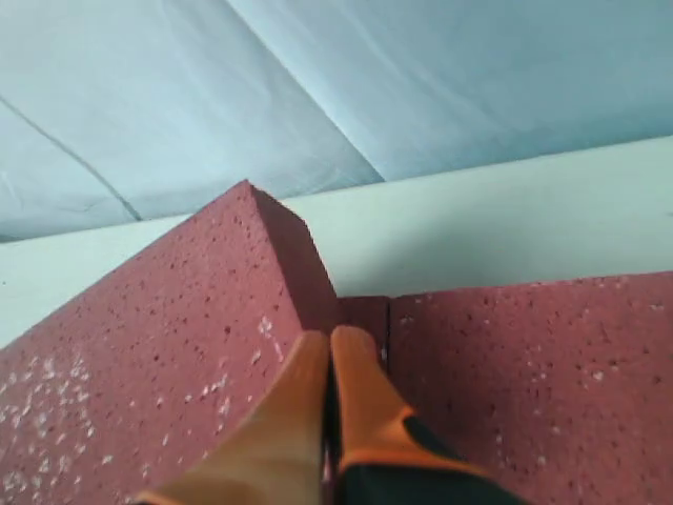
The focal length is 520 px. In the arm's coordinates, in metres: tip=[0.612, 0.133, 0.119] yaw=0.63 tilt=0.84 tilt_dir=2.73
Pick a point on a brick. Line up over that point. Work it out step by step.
Brick: pixel (127, 384)
Spot straight below the gripper: (449, 390)
Error right in the image ≈ -0.114 m
Error up in the image ≈ 0.001 m
Image right, in the arm's axes = (cos(yaw), sin(yaw)) = (cos(0.63), sin(0.63)) = (0.808, 0.589)
Image up, in the arm's axes = (-sin(yaw), cos(yaw)) = (-0.589, 0.808)
Move = error right · image right + error up · image up = -0.114 · (0.808, 0.589) + 0.001 · (-0.589, 0.808) = (-0.093, -0.066) m
Goal = tip + move = (0.612, 0.133) + (-0.093, -0.066) = (0.519, 0.067) m
Distance to move = √((-0.093)² + (-0.066)²) = 0.114 m
Already lined up (within 0.02 m)? 0.114 ≥ 0.02, so no
